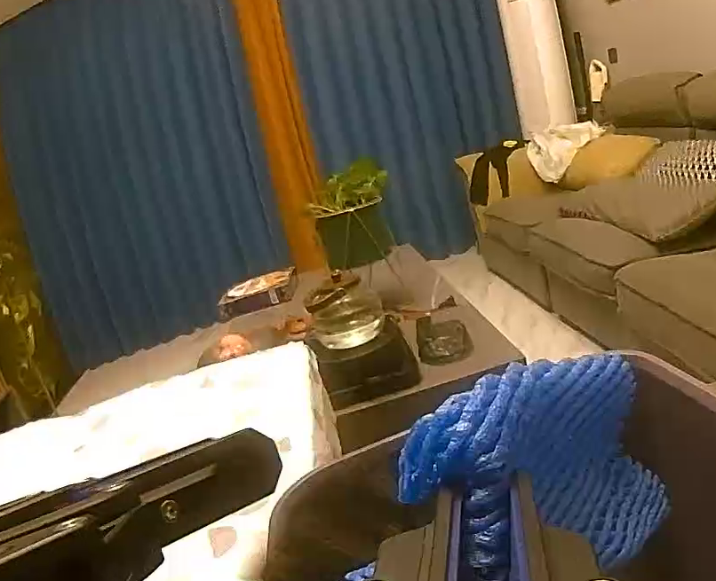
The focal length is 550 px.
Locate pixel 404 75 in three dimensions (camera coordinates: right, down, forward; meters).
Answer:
(0.232, -1.318, 3.191)

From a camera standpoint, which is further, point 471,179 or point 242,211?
point 242,211

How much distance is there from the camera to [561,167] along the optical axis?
2408 mm

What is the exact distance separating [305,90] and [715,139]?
2.271 metres

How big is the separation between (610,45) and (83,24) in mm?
3193

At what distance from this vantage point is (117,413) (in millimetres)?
613

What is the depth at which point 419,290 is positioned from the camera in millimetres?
1516

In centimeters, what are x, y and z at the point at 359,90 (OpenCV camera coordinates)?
(-3.5, -120.6, 318.9)

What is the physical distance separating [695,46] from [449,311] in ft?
6.104

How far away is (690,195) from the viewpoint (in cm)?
147.1

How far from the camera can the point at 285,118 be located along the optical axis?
3.190m

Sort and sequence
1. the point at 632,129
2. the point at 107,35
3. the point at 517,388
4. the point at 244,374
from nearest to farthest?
the point at 517,388
the point at 244,374
the point at 632,129
the point at 107,35

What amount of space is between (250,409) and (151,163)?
3014 mm

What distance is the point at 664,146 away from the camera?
6.370 ft

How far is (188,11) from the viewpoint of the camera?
2970 mm

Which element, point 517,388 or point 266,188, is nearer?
point 517,388

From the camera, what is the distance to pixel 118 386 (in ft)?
9.389

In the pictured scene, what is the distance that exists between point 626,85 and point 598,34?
0.572 metres

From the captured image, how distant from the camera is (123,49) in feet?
9.747

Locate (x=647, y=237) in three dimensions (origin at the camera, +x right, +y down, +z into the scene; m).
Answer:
(0.843, -0.177, 1.464)

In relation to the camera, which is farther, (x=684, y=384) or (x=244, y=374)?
(x=244, y=374)

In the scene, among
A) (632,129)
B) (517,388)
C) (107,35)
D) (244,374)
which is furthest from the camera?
(107,35)

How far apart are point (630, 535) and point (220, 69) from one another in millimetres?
3401
